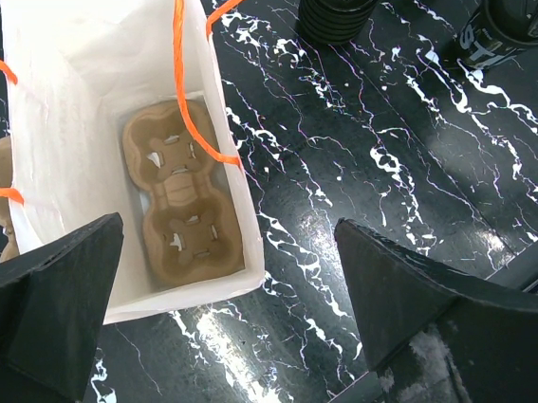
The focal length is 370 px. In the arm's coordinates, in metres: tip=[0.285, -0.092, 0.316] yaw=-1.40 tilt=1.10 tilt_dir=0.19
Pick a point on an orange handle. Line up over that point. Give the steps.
Orange handle: at (11, 193)
Going straight down, the gripper lands at: (242, 252)
Gap right in the image ~ -0.116 m
Gap up in the image ~ 0.020 m
Image right, in the arm's axes = (cos(yaw), sin(yaw)) = (cos(-1.40), sin(-1.40)) = (0.170, -0.985)
Image up, in the arm's axes = (-sin(yaw), cos(yaw)) = (0.985, 0.170)
Move = gap right * image right + gap up * image up = -0.116 * (0.170, -0.985) + 0.020 * (0.985, 0.170) = (0.000, 0.118) m
New position = tip + move = (0.285, -0.092) + (0.000, 0.118) = (0.285, 0.026) m
Distance to move = sqrt(0.000**2 + 0.118**2) = 0.118 m
Lined up already (within 0.02 m)? 0.118 >= 0.02, so no
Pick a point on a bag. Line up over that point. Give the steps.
Bag: at (92, 56)
Going straight down, the gripper lands at: (242, 252)
Gap right in the image ~ -0.127 m
Gap up in the image ~ 0.159 m
Image right, in the arm's axes = (cos(yaw), sin(yaw)) = (cos(-1.40), sin(-1.40)) = (0.170, -0.985)
Image up, in the arm's axes = (-sin(yaw), cos(yaw)) = (0.985, 0.170)
Move = gap right * image right + gap up * image up = -0.127 * (0.170, -0.985) + 0.159 * (0.985, 0.170) = (0.135, 0.152) m
New position = tip + move = (0.285, -0.092) + (0.135, 0.152) = (0.420, 0.060) m
Distance to move = sqrt(0.135**2 + 0.152**2) = 0.203 m
Lined up already (within 0.02 m)? 0.203 >= 0.02, so no
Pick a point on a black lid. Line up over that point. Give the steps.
Black lid: at (513, 4)
Going straight down, the gripper lands at: (242, 252)
Gap right in the image ~ 0.282 m
Gap up in the image ~ 0.251 m
Image right, in the arm's axes = (cos(yaw), sin(yaw)) = (cos(-1.40), sin(-1.40)) = (0.170, -0.985)
Image up, in the arm's axes = (-sin(yaw), cos(yaw)) = (0.985, 0.170)
Move = gap right * image right + gap up * image up = 0.282 * (0.170, -0.985) + 0.251 * (0.985, 0.170) = (0.295, -0.235) m
New position = tip + move = (0.285, -0.092) + (0.295, -0.235) = (0.580, -0.327) m
Distance to move = sqrt(0.295**2 + (-0.235)**2) = 0.377 m
Lined up already (within 0.02 m)? 0.377 >= 0.02, so no
